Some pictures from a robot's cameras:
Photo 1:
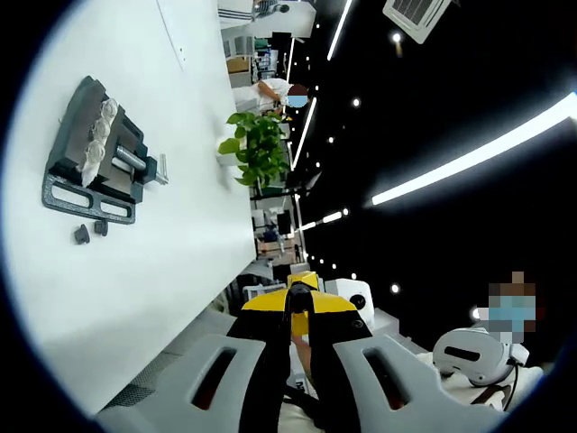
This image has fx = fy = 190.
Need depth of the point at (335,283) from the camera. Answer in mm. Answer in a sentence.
It's 245 millimetres away.

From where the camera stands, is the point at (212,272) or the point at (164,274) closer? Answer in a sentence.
I'd say the point at (164,274).

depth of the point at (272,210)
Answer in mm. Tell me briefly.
Maybe 5583 millimetres.

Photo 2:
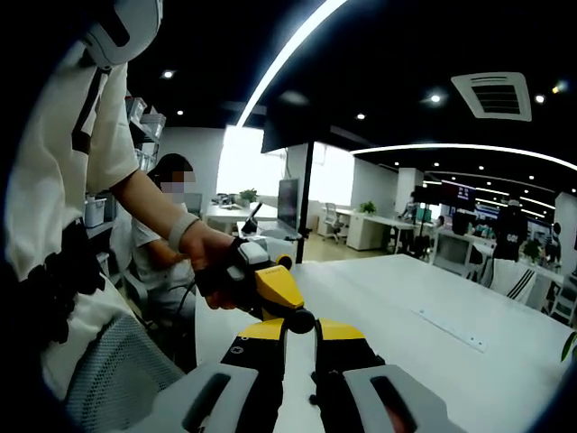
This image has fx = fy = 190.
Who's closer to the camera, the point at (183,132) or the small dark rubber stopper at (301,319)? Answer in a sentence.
The small dark rubber stopper at (301,319) is the nearer one.

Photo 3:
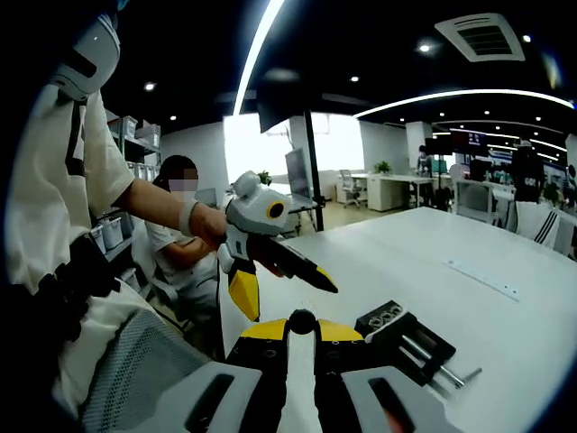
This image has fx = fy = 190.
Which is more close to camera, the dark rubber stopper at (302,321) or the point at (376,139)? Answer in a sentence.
It looks like the dark rubber stopper at (302,321) is nearer.

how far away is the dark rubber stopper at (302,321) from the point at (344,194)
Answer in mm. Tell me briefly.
About 4841 millimetres, straight-line.

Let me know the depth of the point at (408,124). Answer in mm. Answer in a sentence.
I'd estimate 4642 millimetres.

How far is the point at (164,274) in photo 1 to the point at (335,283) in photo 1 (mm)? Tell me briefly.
Just about 272 millimetres.

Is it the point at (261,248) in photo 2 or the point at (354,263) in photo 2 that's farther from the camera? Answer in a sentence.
The point at (354,263) in photo 2 sits farther back.

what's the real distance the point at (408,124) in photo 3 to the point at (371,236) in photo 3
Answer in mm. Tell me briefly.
Approximately 6121 millimetres.

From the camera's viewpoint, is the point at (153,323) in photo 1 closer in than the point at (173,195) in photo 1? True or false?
true

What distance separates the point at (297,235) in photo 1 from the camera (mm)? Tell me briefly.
5760 millimetres.

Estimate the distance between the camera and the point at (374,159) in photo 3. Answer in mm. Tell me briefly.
Roughly 5249 millimetres.

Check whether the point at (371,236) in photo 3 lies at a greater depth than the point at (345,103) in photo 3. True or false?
false

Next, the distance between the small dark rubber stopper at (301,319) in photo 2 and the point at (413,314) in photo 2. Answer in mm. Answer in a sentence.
That's roughly 511 millimetres.

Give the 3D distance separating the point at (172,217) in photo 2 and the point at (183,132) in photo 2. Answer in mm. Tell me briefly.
About 4435 millimetres, straight-line.

